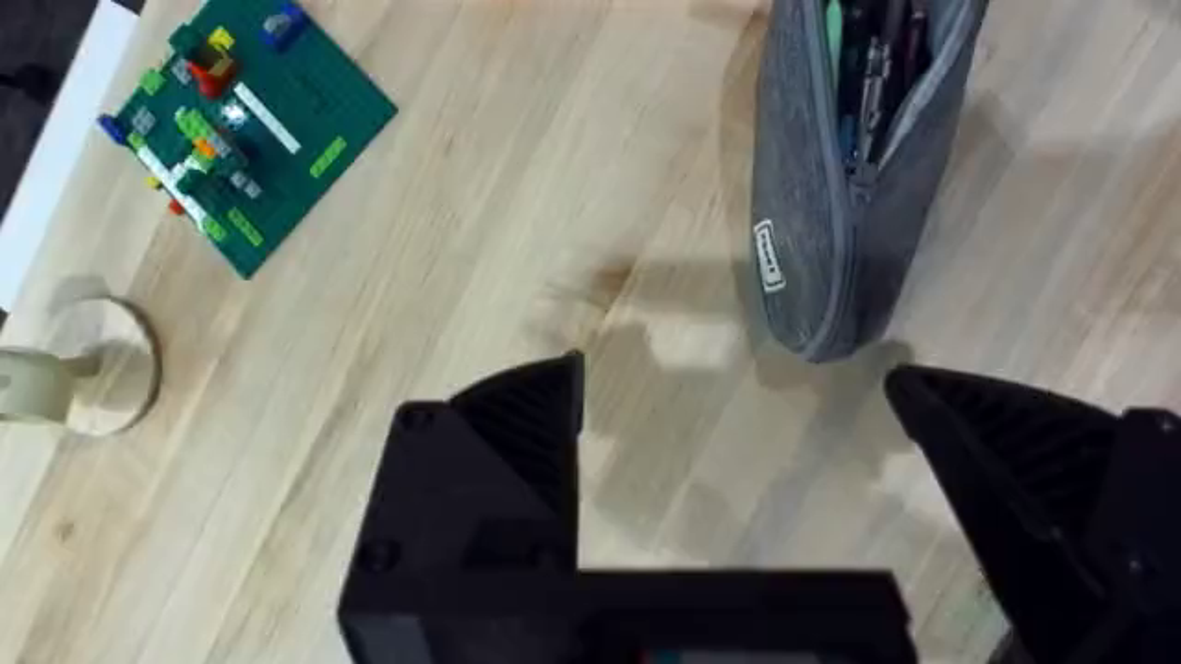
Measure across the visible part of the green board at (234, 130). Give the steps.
Real size ≈ 14.9 cm
Edges: (170, 197), (327, 36)
Size in pixels = √((327 - 170)² + (197 - 36)²) = 225 px
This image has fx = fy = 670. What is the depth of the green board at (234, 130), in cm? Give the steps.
Depth = focal length · real size / size in pixels = 670 · 14.9 / 225 = 44.4 cm
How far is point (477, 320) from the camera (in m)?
0.441
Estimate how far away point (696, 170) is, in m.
0.412
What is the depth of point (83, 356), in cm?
49.2
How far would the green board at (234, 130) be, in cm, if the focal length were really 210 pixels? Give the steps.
Depth = focal length · real size / size in pixels = 210 · 14.9 / 225 = 13.9 cm
